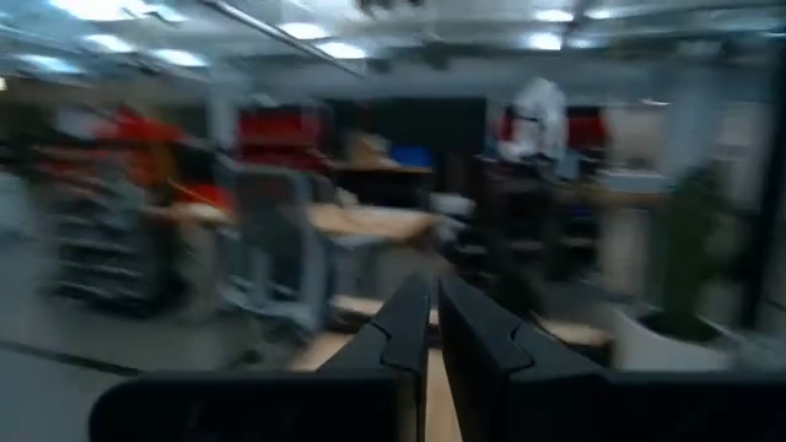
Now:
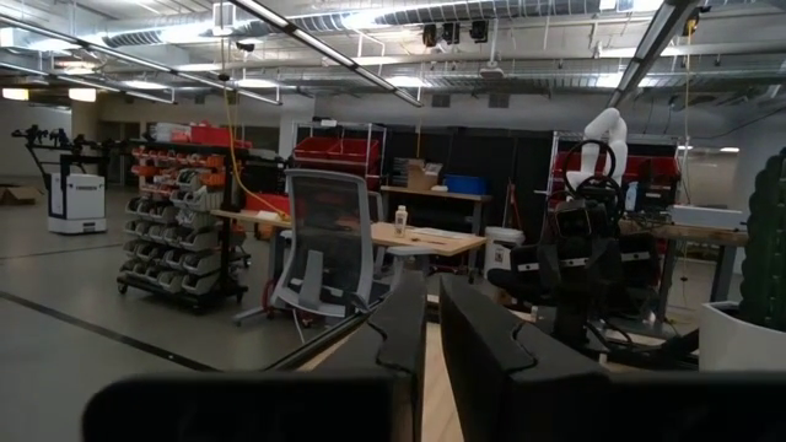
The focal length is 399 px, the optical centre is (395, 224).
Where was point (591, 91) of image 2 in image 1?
[527, 52]
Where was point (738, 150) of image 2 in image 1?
[666, 104]
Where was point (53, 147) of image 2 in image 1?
out of view
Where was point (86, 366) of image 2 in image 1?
[19, 394]
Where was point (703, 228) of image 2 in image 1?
[632, 194]
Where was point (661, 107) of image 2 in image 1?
[592, 65]
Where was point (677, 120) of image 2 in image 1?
[608, 78]
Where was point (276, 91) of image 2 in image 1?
[208, 68]
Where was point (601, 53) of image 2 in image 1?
[535, 15]
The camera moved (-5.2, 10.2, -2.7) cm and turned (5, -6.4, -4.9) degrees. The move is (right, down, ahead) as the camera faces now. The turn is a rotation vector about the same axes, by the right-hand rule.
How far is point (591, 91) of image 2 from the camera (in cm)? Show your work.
In image 1: (527, 52)
Lens distortion: small
With the camera's turn undone = (527, 52) rotated by (-5, 6.4, 4.9) degrees = (586, 99)
Disparity in y = 99 - 91 = 8 px, too small to triangulate
Depth ≈ 433.8 cm
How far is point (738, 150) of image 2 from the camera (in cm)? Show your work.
In image 1: (666, 104)
Lens distortion: small
With the camera's turn undone = (666, 104) rotated by (-5, 6.4, 4.9) degrees = (739, 159)
Disparity in y = 159 - 150 = 9 px, too small to triangulate
Depth ≈ 376.4 cm
